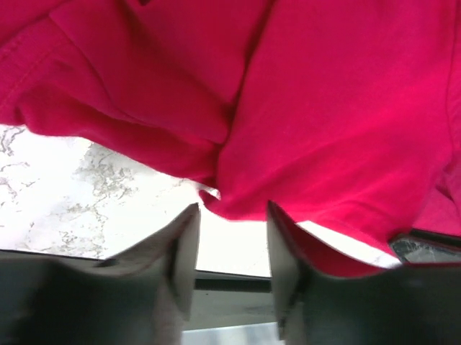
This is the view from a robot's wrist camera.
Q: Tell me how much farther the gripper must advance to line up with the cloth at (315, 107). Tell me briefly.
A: Around 2.8 centimetres to go.
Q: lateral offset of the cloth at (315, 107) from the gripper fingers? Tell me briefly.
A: Just about 4.0 centimetres right.
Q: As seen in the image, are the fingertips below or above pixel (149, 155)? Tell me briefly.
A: In the image, the fingertips are below pixel (149, 155).
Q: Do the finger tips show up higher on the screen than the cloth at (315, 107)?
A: No.
